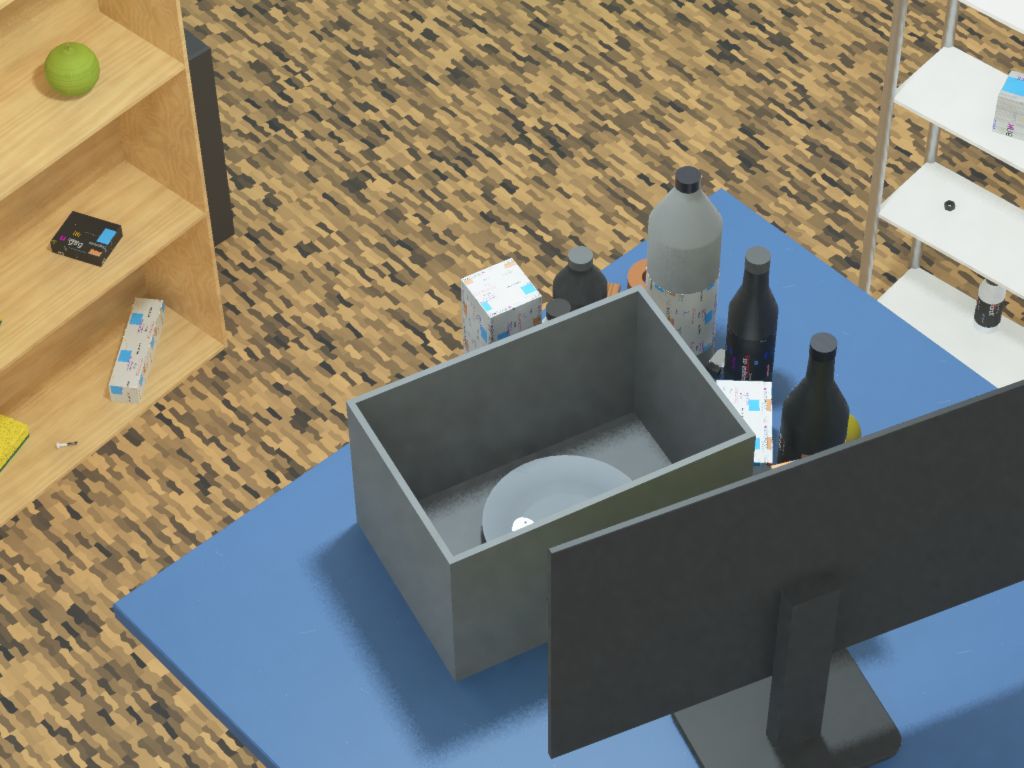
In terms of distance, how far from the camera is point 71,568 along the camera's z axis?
4.070 metres

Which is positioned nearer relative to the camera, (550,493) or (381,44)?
(550,493)

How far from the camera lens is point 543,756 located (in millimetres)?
2910

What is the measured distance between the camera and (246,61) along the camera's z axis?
15.836ft

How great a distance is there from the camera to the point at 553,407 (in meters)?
3.145

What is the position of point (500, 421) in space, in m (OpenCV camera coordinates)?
(-0.014, 0.044, 3.114)

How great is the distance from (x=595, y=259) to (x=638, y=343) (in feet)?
4.490

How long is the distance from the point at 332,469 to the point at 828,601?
0.725 meters

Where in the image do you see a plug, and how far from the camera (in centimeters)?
[716,363], 326.6 centimeters

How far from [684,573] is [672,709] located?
0.237 meters

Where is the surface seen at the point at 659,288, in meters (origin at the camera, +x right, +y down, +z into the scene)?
(0.177, -0.115, 3.162)

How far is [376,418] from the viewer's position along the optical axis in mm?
2997

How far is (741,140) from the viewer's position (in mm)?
4675

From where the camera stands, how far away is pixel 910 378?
3266mm

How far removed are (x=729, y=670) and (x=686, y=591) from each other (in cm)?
18.1

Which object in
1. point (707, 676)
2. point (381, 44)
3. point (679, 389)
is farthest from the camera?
point (381, 44)

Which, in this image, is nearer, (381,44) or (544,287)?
(544,287)

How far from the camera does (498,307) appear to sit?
121.10 inches

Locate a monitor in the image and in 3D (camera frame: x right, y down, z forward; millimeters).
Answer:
(785, 592), at (281, 214, 2707)
